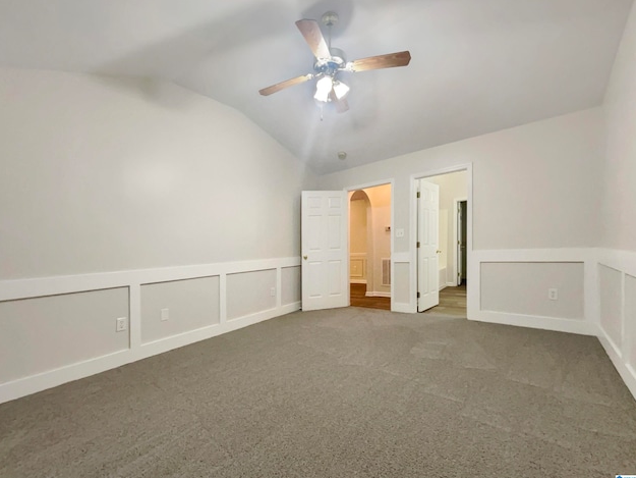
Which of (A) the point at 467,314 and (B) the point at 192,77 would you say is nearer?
(B) the point at 192,77

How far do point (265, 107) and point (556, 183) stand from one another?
3528 mm

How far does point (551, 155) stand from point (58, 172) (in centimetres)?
482

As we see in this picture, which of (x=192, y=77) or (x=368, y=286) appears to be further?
(x=368, y=286)

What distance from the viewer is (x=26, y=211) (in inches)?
87.8

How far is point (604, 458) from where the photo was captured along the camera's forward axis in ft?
4.79

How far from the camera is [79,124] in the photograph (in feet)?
8.23

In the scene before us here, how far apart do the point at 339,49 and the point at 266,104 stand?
1.37 m

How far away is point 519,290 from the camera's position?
3.75 m

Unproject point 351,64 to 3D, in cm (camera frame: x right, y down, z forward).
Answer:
(26, -136, 242)

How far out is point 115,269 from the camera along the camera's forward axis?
273cm

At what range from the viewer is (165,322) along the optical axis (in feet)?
10.3

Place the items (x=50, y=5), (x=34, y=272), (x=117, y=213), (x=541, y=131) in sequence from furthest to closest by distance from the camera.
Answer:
1. (x=541, y=131)
2. (x=117, y=213)
3. (x=34, y=272)
4. (x=50, y=5)

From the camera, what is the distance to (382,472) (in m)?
1.38

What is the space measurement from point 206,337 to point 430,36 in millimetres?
3742

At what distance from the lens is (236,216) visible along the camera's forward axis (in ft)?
12.9

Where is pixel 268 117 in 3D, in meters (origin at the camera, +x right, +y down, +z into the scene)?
(-0.67, -1.61, 4.10)

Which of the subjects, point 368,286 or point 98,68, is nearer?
point 98,68

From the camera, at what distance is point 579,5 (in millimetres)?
2298

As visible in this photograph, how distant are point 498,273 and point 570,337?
3.15ft

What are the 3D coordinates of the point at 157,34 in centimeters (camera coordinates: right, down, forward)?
(-126, -159, 239)

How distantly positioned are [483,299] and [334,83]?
10.5ft

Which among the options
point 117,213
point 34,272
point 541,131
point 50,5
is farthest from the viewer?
point 541,131
